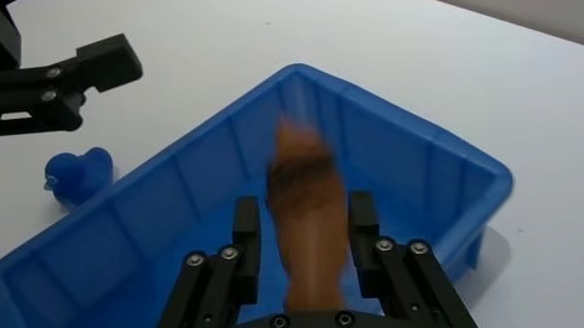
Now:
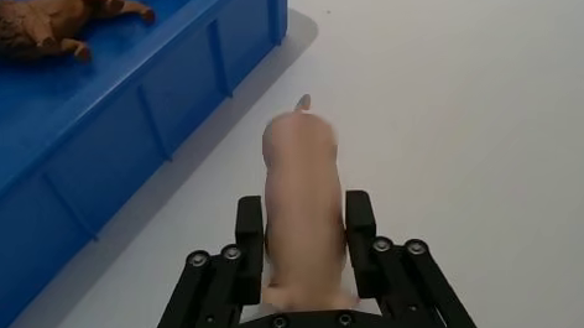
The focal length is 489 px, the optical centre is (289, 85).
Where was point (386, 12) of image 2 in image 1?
[583, 239]
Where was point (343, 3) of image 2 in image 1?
[535, 221]
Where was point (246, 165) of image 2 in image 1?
out of view
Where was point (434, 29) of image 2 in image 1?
out of view
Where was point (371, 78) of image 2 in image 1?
[572, 322]
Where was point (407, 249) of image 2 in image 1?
on the gripper
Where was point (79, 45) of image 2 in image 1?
hidden
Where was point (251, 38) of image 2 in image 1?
[453, 271]
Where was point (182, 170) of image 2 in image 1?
out of view
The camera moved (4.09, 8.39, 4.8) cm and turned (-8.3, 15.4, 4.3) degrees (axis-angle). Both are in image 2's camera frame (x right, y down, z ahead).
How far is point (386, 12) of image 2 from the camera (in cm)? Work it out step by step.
Same point in image 1: (583, 239)
Lens distortion: small
With the camera's turn undone = (583, 239) rotated by (8.3, -15.4, -4.3) degrees = (426, 137)
Shift in y = 137 - 12 = 125 px
Pixels from centre = 137 - 85 = 52 px
Depth = (focal length * move down - pixels from centre * move ahead) / shift = (489 * 8.39 - 52 * 4.8) / 125 = (4102.71 - 249.6) / 125 = 3853.11 / 125 = 30.8 cm
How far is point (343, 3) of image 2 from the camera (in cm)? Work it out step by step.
Same point in image 1: (535, 221)
Lens distortion: small
With the camera's turn undone = (535, 221) rotated by (8.3, -15.4, -4.3) degrees = (388, 126)
Shift in y = 126 - 3 = 123 px
Pixels from centre = 126 - 85 = 41 px
Depth = (focal length * move down - pixels from centre * move ahead) / shift = (489 * 8.39 - 41 * 4.8) / 123 = (4102.71 - 196.8) / 123 = 3905.91 / 123 = 31.8 cm
